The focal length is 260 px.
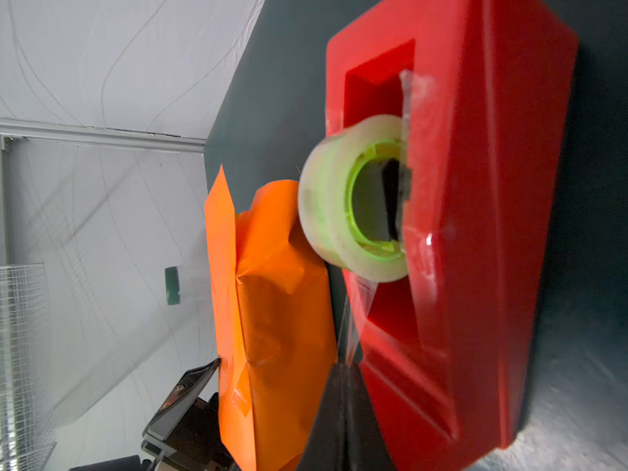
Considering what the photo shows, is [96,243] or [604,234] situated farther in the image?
[96,243]

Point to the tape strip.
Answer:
[353, 325]

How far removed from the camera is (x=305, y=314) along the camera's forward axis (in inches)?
8.58

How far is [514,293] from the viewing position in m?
0.079

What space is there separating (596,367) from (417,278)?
0.255 feet

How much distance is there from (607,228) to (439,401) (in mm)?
78

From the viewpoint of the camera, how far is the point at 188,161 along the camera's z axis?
31.16 inches

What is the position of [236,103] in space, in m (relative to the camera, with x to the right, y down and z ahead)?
(-0.134, -0.219, 0.478)

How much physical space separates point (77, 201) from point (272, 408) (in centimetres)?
73.4

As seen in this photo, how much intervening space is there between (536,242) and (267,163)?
0.320 metres

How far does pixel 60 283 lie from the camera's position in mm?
662

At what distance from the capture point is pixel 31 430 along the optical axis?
63.0 centimetres

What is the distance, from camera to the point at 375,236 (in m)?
0.077

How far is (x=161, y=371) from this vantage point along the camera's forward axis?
74.3 cm

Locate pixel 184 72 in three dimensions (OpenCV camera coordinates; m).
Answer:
(-0.225, -0.269, 0.484)

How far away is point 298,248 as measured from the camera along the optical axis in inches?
8.11

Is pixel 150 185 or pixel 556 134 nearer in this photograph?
pixel 556 134

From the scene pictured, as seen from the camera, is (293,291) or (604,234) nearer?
(604,234)
